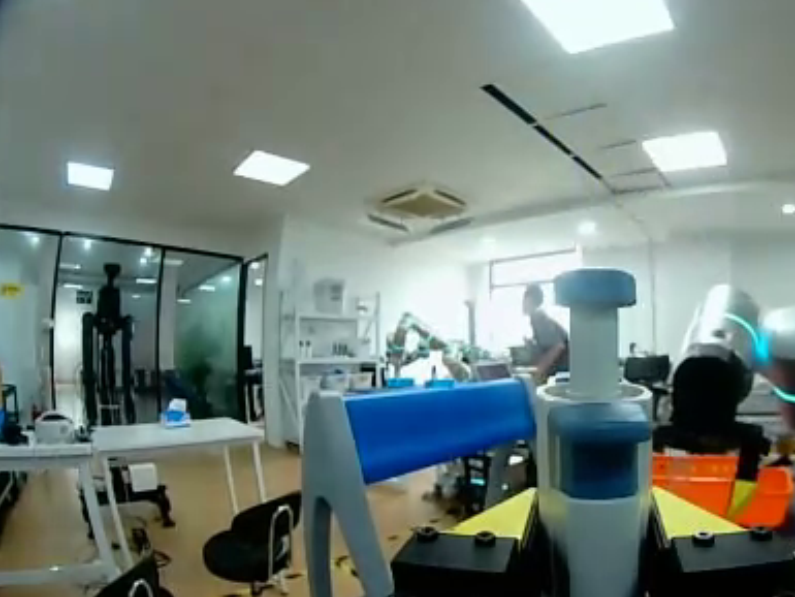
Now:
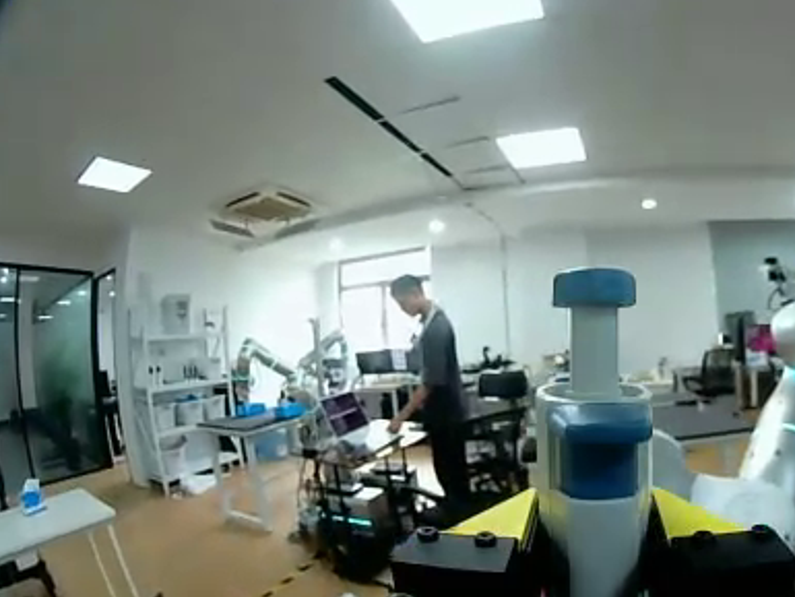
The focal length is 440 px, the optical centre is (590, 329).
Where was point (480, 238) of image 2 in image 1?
[629, 241]
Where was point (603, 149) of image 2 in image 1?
[742, 153]
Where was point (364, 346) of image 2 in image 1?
[513, 341]
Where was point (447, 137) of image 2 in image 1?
[597, 140]
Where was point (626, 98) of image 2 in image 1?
[757, 101]
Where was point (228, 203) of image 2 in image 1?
[384, 199]
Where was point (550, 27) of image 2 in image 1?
[679, 38]
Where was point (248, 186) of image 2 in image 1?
[406, 184]
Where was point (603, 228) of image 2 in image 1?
[747, 233]
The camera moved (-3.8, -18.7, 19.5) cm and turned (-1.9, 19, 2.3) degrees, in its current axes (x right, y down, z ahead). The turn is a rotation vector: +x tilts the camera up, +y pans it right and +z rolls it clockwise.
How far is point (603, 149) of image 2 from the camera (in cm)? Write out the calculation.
Match in image 1: (742, 153)
Lens distortion: too large to triangulate
Estimated depth ≈ 326.7 cm
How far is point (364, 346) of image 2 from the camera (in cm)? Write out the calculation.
Match in image 1: (513, 341)
Lens distortion: too large to triangulate
Estimated depth ≈ 551.4 cm
